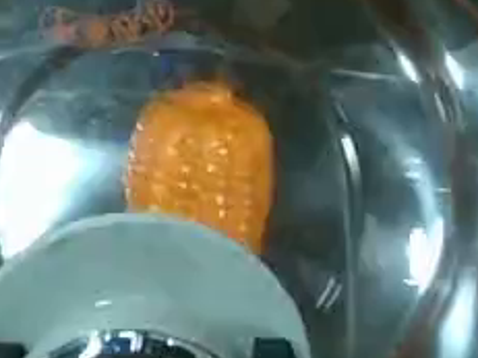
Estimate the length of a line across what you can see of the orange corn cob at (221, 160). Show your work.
Real span ≈ 4.5 cm
Opposite edges: (135, 130), (273, 178)
Span in pixels = √((273 - 135)² + (178 - 130)²) = 146 px
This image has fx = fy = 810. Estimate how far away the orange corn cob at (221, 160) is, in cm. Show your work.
Depth = focal length × real span / span in pixels = 810 × 4.5 / 146 = 25.0 cm
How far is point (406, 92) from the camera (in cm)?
22.3
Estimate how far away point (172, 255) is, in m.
0.161
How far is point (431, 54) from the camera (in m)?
0.215
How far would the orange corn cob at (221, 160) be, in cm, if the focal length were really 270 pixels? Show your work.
Depth = focal length × real span / span in pixels = 270 × 4.5 / 146 = 8.3 cm
